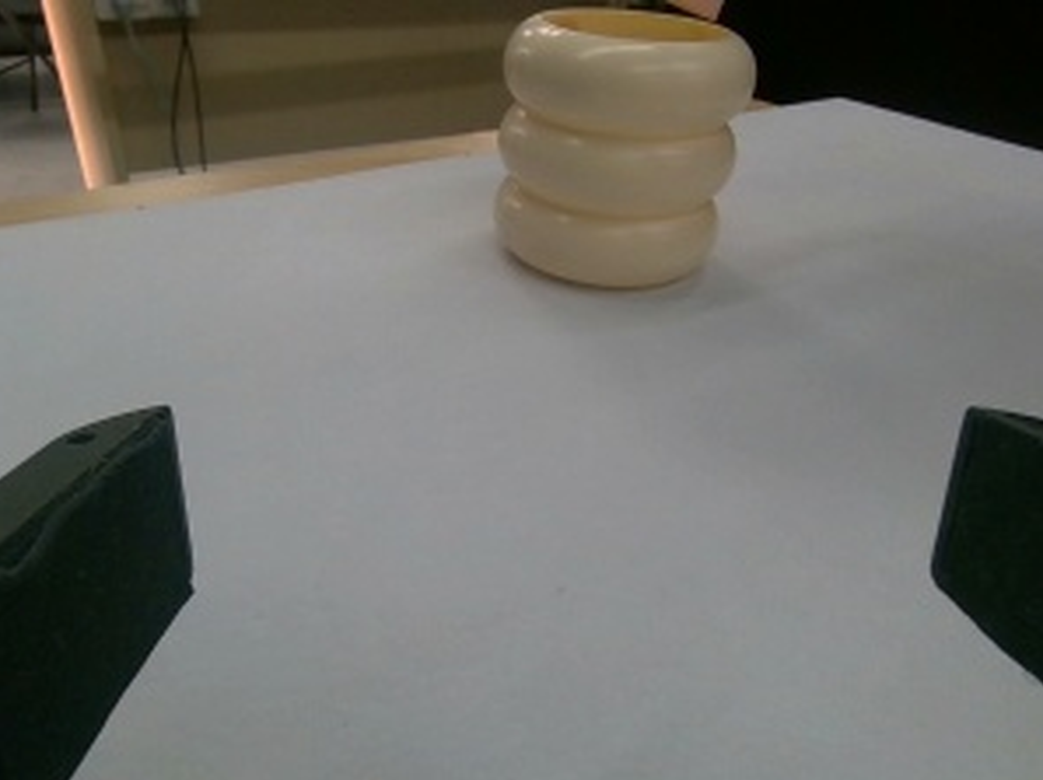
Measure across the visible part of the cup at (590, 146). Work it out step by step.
Physical size ≈ 9.7 cm
Edge pixels: (498, 138), (731, 159)
Size in pixels = √((731 − 498)² + (159 − 138)²) = 234 px
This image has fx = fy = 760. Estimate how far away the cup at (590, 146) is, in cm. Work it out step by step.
Distance = focal length × physical size ÷ size in pixels = 760 × 9.7 ÷ 234 = 31.5 cm
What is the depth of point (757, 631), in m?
0.187
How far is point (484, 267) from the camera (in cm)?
34.8
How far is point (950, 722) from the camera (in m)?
0.168
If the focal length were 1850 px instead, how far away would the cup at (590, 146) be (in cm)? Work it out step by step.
Distance = focal length × physical size ÷ size in pixels = 1850 × 9.7 ÷ 234 = 76.7 cm
